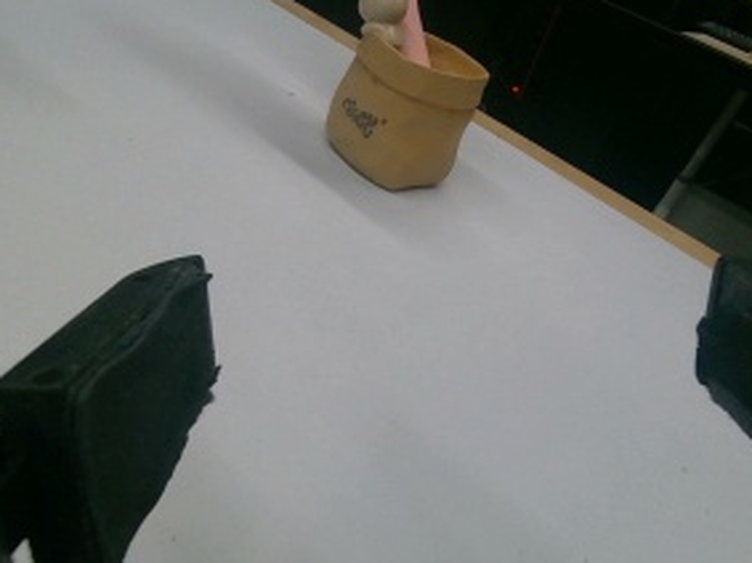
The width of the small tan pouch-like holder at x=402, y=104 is 3.0 in.
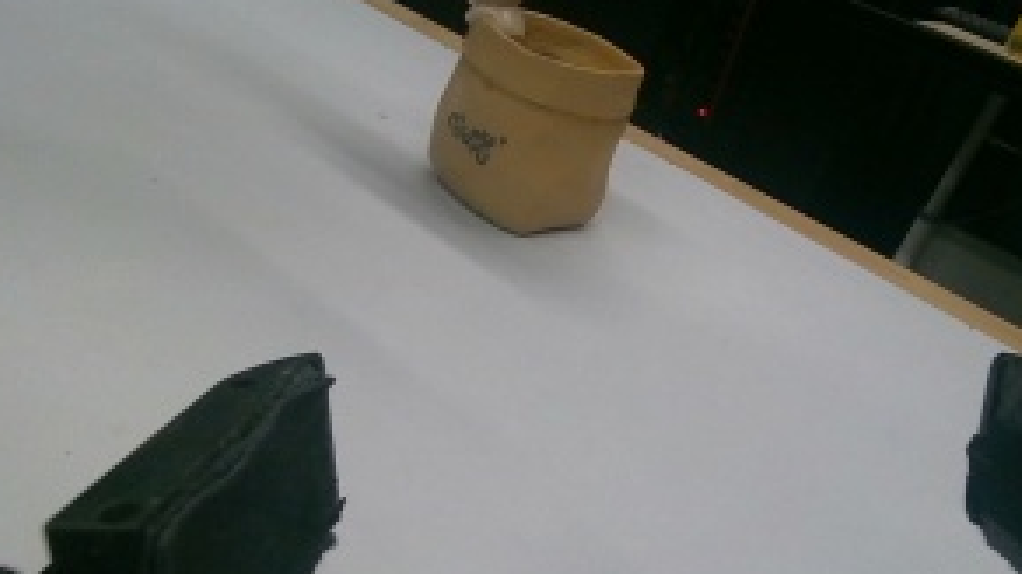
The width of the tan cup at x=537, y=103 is 3.1 in.
